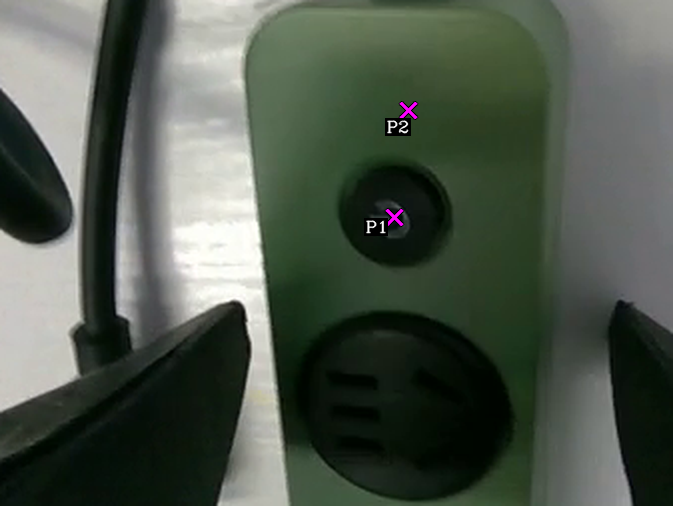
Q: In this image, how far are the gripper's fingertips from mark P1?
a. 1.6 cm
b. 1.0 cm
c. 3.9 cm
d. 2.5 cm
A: c.
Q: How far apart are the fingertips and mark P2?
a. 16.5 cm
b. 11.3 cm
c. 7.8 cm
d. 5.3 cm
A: d.
